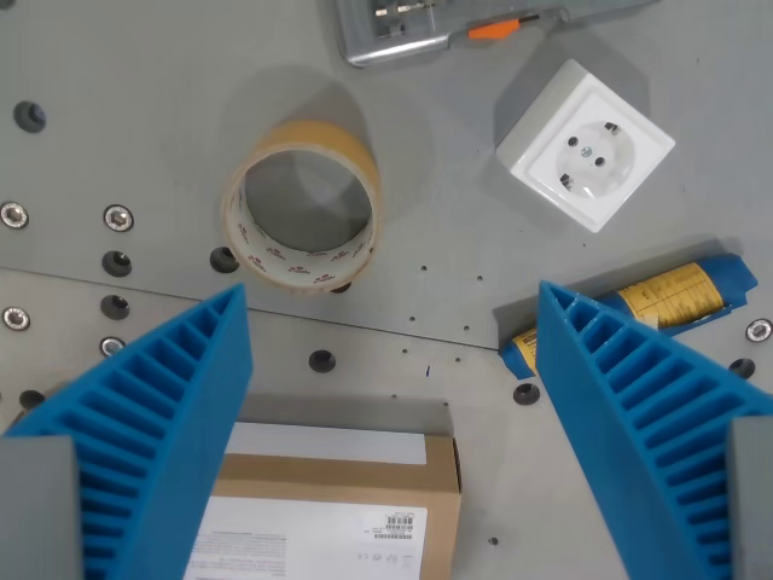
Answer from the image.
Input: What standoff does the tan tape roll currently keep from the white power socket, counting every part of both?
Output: about 6.7 centimeters
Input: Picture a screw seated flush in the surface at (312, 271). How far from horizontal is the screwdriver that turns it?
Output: about 0°
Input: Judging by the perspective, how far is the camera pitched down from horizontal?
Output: about 64°
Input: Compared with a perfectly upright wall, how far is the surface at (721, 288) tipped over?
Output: about 54°
